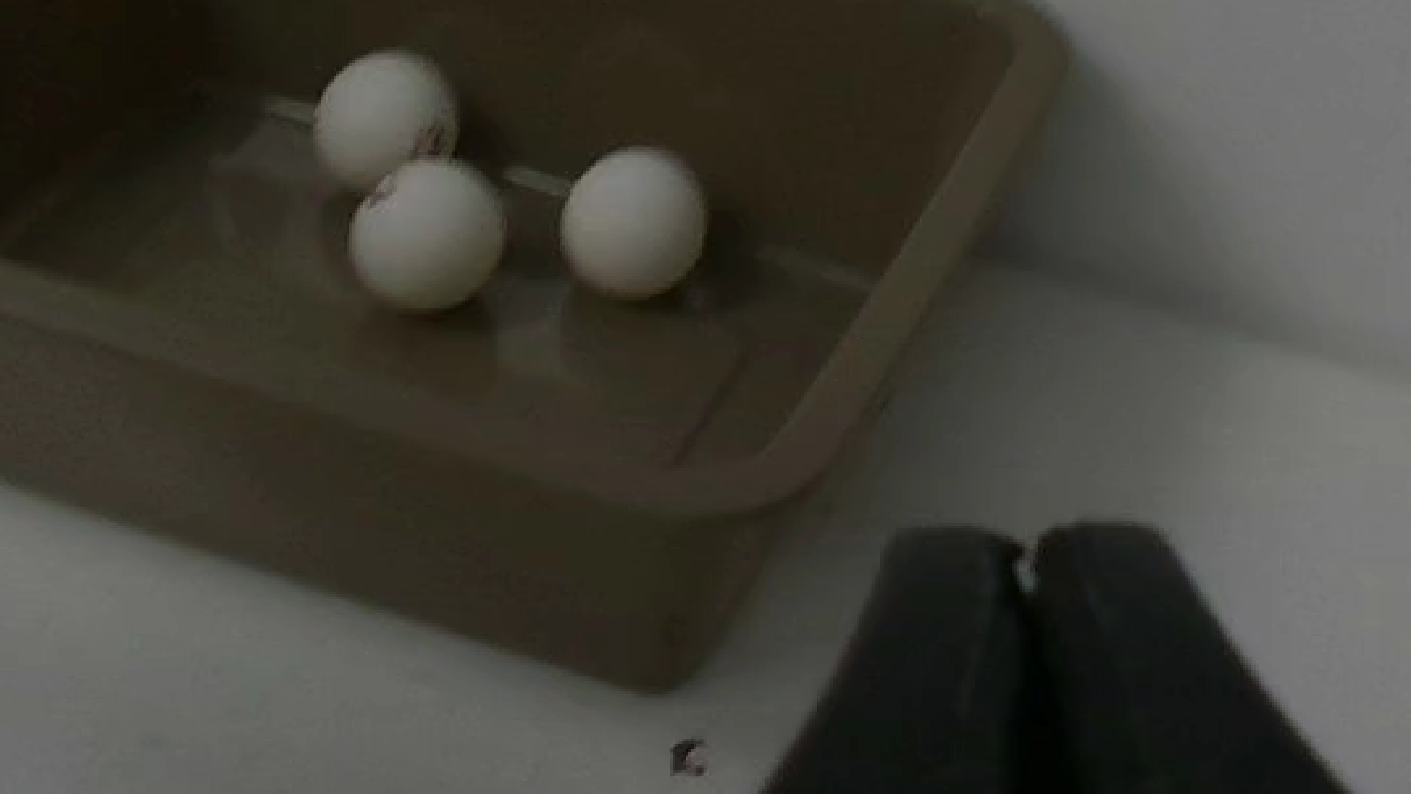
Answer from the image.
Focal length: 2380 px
(1) Would you mind estimating how wide the ball seen at (639, 193) is?
A: 7.5 cm
B: 4.0 cm
Solution: B
(2) Along the viewing direction, how far away is the ball seen at (639, 193)?
A: 195.2 cm
B: 66.2 cm
C: 38.6 cm
D: 113.7 cm
Solution: B
